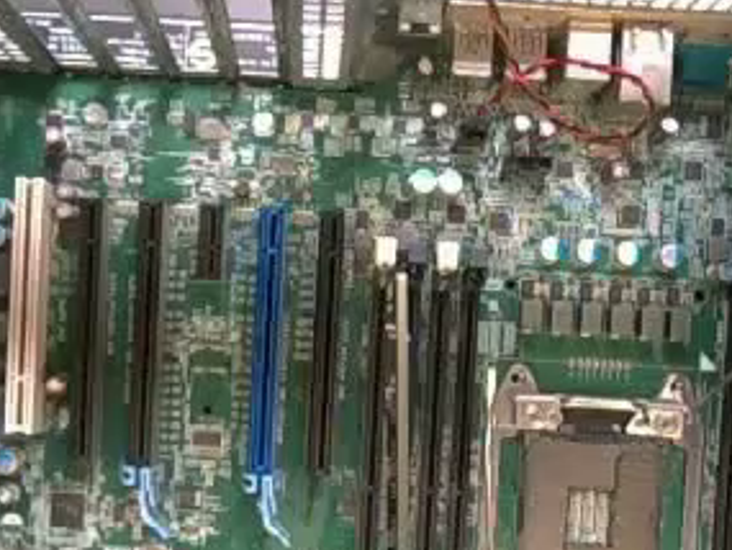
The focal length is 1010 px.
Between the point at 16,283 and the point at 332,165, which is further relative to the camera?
the point at 332,165

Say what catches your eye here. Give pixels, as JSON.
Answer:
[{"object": "long thin green ram stick", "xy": [401, 456]}]

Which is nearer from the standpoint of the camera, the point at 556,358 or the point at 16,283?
the point at 16,283

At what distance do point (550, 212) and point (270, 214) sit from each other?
0.096 meters

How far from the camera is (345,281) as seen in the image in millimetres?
348

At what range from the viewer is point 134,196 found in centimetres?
34.7

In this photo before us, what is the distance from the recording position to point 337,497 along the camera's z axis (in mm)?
342

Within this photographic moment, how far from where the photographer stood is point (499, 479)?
13.65 inches

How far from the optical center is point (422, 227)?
0.353m

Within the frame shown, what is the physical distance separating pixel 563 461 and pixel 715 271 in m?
0.083

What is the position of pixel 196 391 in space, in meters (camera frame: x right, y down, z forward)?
(-0.058, 0.040, 0.343)

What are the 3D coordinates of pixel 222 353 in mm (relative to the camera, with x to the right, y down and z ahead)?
(-49, 27, 345)

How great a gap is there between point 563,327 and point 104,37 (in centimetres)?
17.5

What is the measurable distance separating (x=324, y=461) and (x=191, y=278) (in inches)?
3.03

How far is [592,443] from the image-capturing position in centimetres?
34.9

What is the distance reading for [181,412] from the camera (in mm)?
342

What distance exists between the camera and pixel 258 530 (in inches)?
13.35
